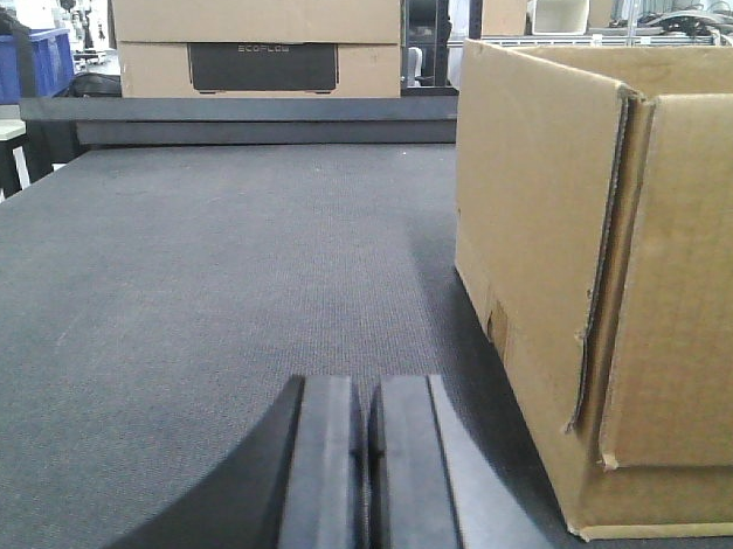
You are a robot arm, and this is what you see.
**depth from camera for the surface at 650,117**
18.7 centimeters.

**Is the surface at 552,526 at less than 10 centimeters from the camera? Return a boolean.**
False

**Camera-to-surface at 101,387 range?**
36.8 centimeters.

**Estimate the distance that separates the surface at 101,387 and the surface at 552,526.**
27.3 centimeters.

**From where this photo was taken, how far away is the surface at 388,390?**
9.7 centimeters.

**Tell me the distance from the viewpoint to the surface at 353,137.**
100.9 centimeters.

